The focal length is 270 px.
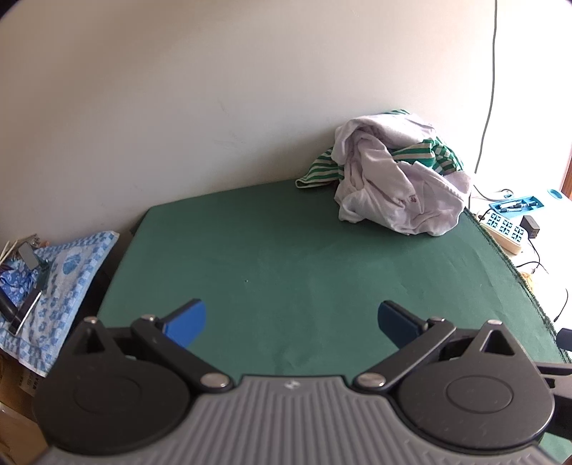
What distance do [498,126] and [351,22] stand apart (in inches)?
20.57

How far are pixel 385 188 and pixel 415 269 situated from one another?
0.167m

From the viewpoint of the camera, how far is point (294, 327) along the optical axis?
1.166ft

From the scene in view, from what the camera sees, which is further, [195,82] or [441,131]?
[441,131]

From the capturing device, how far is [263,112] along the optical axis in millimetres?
541

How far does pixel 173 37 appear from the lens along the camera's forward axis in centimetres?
39.9

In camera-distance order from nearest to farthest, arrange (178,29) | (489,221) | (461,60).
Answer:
(178,29)
(461,60)
(489,221)

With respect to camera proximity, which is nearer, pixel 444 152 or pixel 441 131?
pixel 444 152

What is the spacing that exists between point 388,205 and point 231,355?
1.251ft

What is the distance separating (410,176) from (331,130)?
0.716 ft

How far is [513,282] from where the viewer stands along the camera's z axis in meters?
0.363

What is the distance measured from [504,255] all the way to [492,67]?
1.731ft

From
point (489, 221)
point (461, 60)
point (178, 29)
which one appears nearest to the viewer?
point (178, 29)

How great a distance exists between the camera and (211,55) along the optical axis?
0.444 meters

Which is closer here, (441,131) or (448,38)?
(448,38)

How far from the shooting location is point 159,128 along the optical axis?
1.737 feet

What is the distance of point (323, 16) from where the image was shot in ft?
1.348

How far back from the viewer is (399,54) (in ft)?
1.540

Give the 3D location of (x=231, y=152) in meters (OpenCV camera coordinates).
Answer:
(-0.149, -0.198, 0.592)

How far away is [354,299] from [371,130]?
0.367 metres

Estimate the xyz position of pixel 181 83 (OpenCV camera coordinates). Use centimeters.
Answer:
(-24.8, -33.5, 47.4)

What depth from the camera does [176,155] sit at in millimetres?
578

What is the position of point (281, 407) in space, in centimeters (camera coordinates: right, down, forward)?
(-0.3, 3.9, 5.2)
